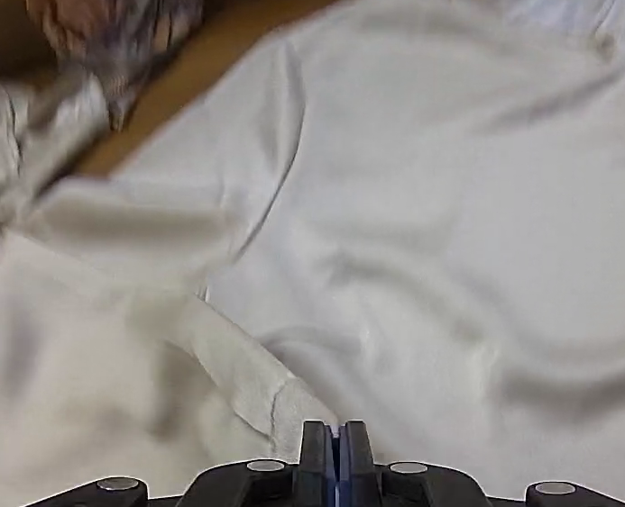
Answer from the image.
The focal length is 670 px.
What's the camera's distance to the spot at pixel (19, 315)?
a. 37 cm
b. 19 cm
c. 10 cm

a

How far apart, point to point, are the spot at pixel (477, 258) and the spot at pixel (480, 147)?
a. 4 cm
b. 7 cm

b

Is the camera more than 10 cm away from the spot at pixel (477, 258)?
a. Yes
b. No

a

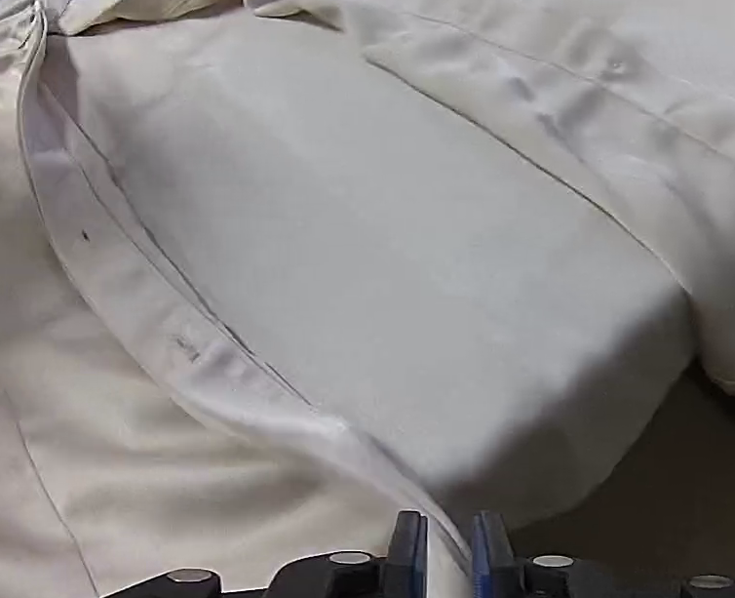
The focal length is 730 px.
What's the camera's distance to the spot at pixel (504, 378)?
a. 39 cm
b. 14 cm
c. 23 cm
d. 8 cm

c

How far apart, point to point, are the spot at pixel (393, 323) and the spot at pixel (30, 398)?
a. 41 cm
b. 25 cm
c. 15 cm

c

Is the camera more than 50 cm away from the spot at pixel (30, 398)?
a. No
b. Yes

a

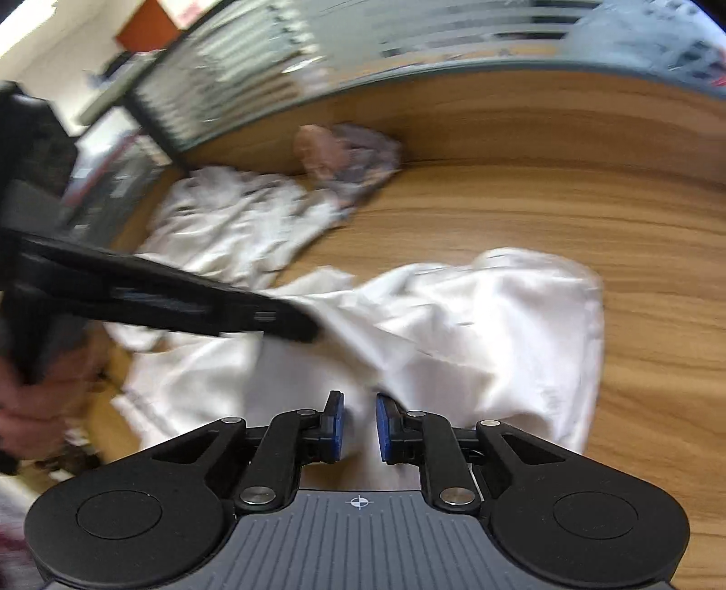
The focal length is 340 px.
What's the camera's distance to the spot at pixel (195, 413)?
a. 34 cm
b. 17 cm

a

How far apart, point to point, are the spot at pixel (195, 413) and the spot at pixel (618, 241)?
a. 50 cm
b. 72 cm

a

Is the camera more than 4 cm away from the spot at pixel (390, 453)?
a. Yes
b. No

a

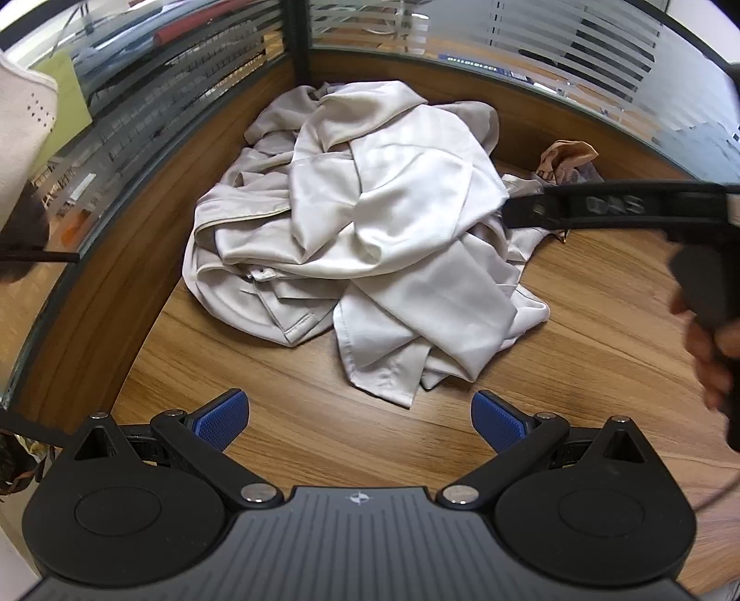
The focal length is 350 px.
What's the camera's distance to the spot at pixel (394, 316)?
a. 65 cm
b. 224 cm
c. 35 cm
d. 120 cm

c

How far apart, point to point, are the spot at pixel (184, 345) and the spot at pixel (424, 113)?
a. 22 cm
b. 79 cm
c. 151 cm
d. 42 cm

d

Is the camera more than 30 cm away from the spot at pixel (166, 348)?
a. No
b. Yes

b

